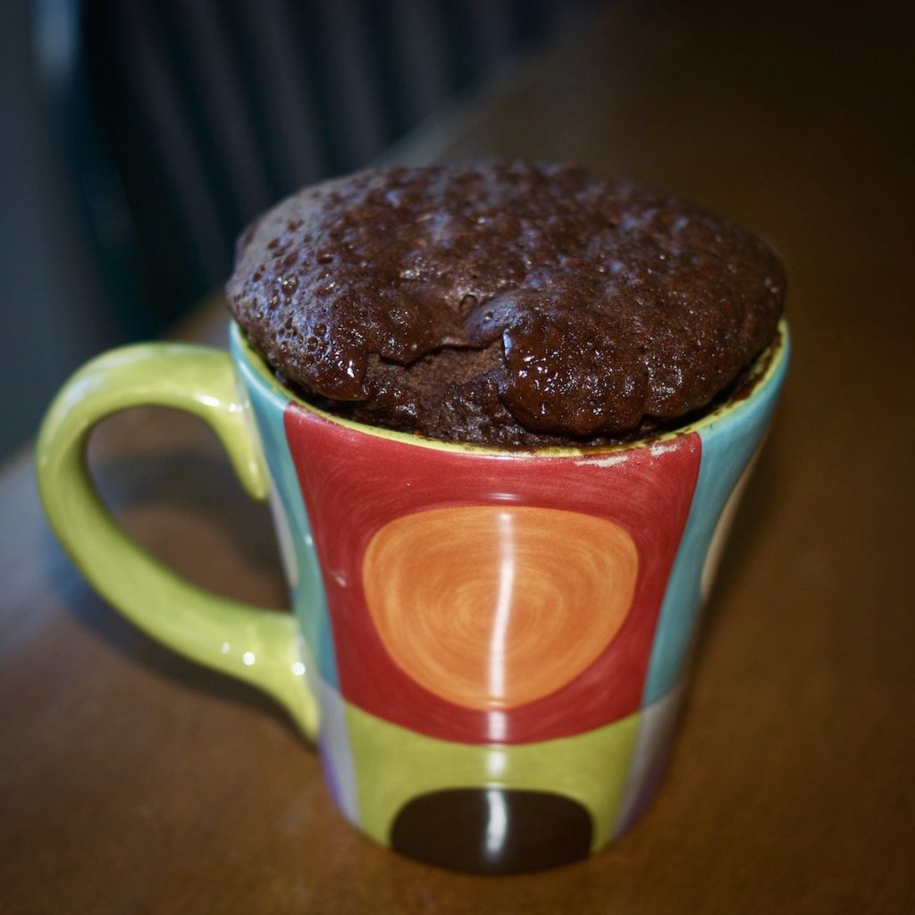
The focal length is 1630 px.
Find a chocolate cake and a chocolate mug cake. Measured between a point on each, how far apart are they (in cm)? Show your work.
Chocolate cake: at (502, 305), depth ≈ 25.9 cm
Chocolate mug cake: at (443, 537), depth ≈ 25.9 cm
Gap across the image ≈ 3.8 cm
Depth gap = 25.9 - 25.9 = 0.0 cm
Total distance = √(gap across the image² + depth gap²) = √(3.8² + 0.0²) = 3.8 cm
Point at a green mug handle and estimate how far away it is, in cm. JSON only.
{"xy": [126, 560], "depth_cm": 31.4}
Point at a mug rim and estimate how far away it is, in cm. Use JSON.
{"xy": [709, 418], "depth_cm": 25.9}
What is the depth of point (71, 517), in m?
0.307
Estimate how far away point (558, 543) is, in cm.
25.9
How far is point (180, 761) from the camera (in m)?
0.336
